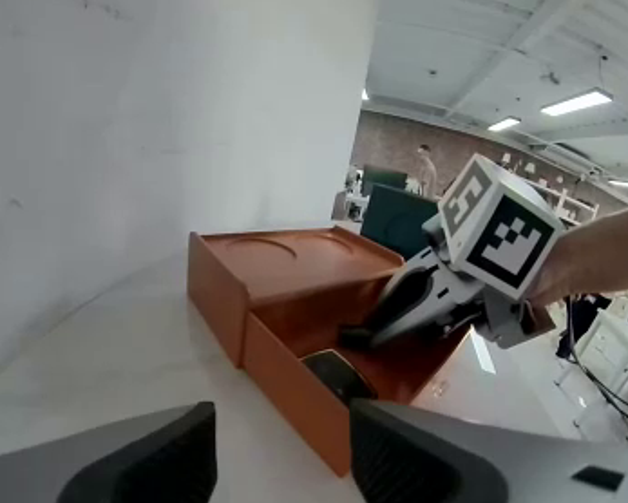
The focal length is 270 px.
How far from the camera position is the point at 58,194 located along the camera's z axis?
19.1cm

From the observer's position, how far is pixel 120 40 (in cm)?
20.2

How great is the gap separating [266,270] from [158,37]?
11.91 inches

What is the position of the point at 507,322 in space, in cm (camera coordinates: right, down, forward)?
(17.3, 6.0, 21.6)

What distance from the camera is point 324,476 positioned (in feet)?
0.493

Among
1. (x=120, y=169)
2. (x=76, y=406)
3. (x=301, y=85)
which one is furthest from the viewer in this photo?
(x=301, y=85)

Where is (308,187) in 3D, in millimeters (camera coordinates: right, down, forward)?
(-19, -251, 1060)

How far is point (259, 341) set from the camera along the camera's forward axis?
0.198 m

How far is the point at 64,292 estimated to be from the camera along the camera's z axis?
21.4 cm

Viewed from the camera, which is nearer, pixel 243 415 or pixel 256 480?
pixel 256 480

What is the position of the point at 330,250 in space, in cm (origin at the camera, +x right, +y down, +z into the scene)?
(2.1, -0.1, 35.8)

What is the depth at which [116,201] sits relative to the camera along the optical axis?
264mm

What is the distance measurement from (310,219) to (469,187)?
3.400ft

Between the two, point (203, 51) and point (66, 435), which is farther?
point (203, 51)

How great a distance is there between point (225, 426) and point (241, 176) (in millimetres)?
474

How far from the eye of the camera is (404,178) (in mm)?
3465

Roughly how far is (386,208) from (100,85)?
0.482m

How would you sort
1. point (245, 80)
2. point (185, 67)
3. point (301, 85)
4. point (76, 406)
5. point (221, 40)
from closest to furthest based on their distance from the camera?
point (76, 406) → point (185, 67) → point (221, 40) → point (245, 80) → point (301, 85)

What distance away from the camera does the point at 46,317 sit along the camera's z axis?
0.194 meters

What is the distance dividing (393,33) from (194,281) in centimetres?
342.1

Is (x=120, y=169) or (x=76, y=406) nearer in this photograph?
(x=76, y=406)

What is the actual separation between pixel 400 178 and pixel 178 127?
3496mm

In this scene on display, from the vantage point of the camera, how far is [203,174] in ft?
1.361
